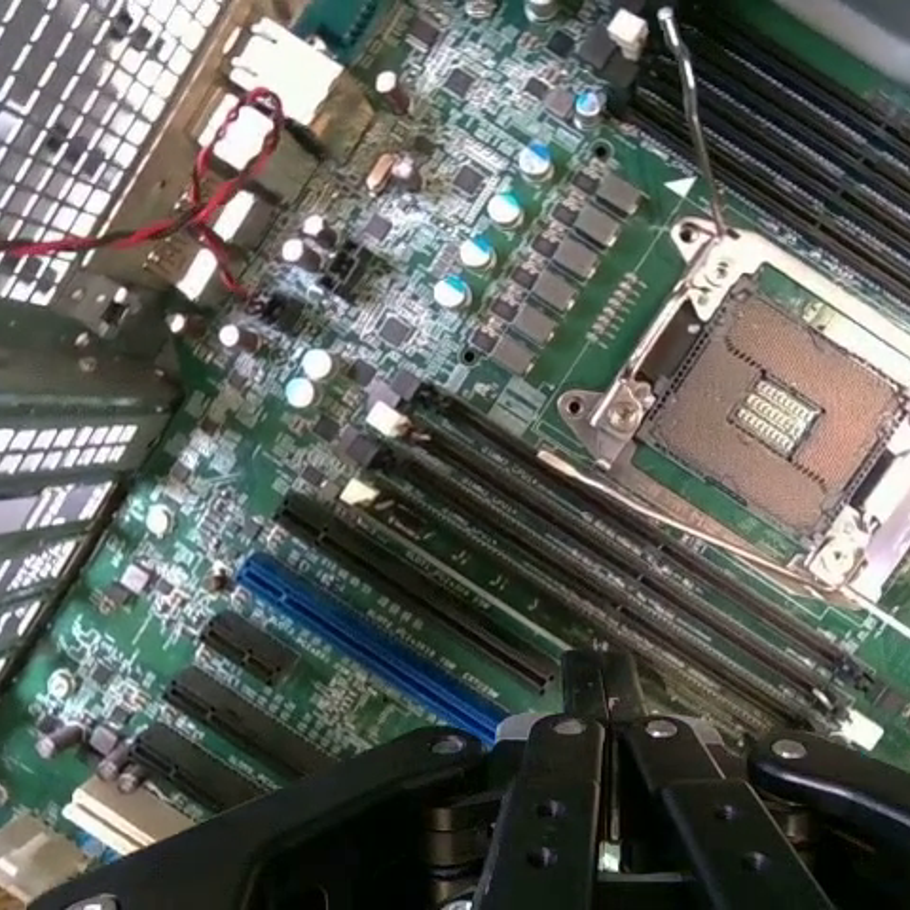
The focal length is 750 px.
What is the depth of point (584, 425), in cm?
20.5
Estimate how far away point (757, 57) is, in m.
0.195
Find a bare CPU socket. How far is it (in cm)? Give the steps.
Position in the image: (787, 408)
Edges: (688, 352), (862, 477)
Apparent size = √((862 - 688)² + (477 - 352)²) = 214 px
Real size ≈ 5.8 cm
Distance from the camera = focal length · real size / apparent size = 750 · 5.8 / 214 = 20.3 cm
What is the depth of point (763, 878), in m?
0.073
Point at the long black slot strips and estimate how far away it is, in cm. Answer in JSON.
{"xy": [656, 588], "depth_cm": 20.5}
